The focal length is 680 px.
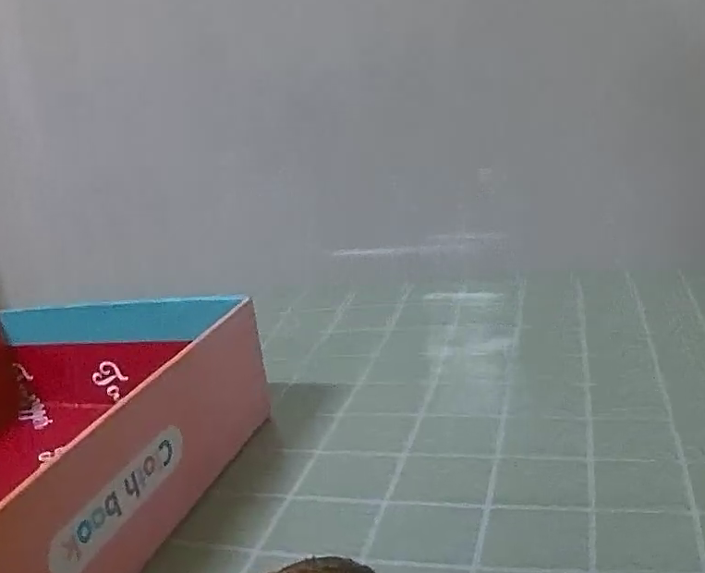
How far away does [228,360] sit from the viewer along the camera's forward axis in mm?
272

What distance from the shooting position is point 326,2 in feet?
1.591

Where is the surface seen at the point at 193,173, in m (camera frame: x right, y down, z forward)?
(-0.130, -0.097, 0.559)

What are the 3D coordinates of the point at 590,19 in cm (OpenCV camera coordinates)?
(16.1, -19.1, 43.2)

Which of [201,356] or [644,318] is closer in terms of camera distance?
[201,356]

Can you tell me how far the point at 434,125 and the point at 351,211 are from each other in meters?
0.093

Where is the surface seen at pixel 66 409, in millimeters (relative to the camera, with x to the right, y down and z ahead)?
(-152, 61, 339)

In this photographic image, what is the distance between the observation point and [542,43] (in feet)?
1.467

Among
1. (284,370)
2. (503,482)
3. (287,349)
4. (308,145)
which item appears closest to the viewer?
(503,482)

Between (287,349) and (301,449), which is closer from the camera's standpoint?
(301,449)

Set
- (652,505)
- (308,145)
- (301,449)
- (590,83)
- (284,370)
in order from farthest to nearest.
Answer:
(308,145) > (590,83) > (284,370) > (301,449) > (652,505)

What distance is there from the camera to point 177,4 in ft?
1.703

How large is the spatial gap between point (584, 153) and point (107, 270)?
0.423m

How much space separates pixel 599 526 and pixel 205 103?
0.450 meters

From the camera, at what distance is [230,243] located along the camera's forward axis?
567 millimetres

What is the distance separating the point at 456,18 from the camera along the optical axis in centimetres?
46.1

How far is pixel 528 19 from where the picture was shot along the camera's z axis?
446 millimetres

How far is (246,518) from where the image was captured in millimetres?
232

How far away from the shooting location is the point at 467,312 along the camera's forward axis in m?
0.407

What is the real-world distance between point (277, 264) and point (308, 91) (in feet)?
0.468

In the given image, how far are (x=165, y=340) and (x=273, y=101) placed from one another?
267mm

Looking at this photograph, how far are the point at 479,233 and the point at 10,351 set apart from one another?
1.073ft

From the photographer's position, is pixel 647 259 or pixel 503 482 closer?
pixel 503 482
